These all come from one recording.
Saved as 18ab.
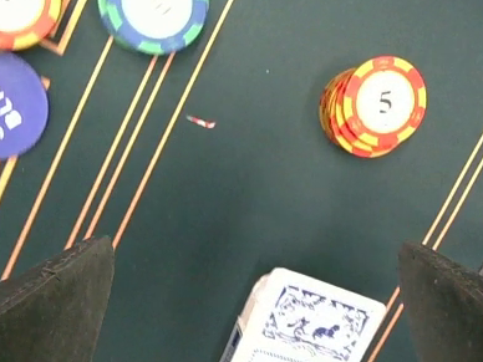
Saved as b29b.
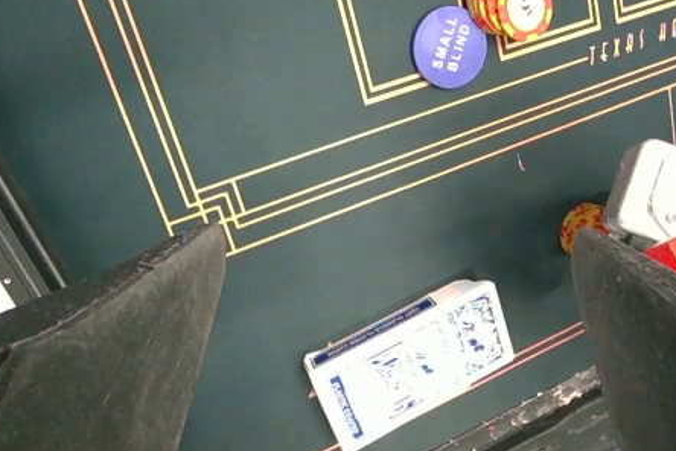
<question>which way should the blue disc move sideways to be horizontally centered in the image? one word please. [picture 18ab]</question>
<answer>right</answer>
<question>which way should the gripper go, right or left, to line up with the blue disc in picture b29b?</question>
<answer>right</answer>
